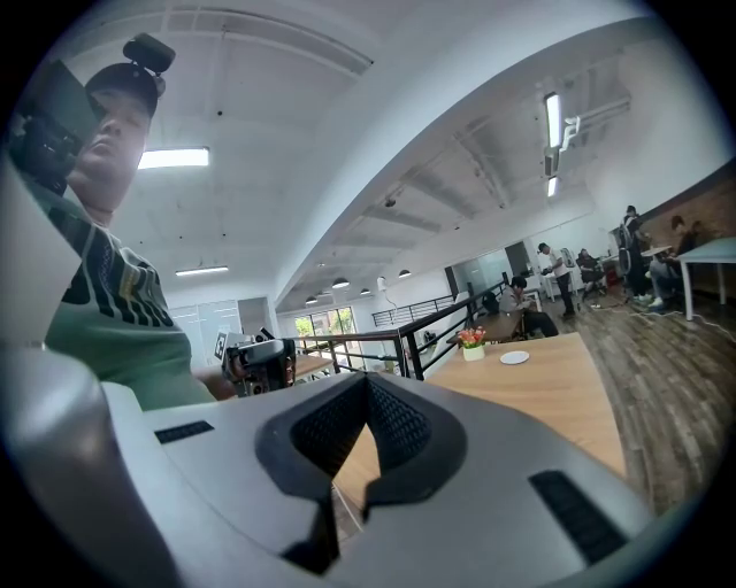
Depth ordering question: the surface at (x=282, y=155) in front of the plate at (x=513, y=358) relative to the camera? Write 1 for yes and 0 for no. 0
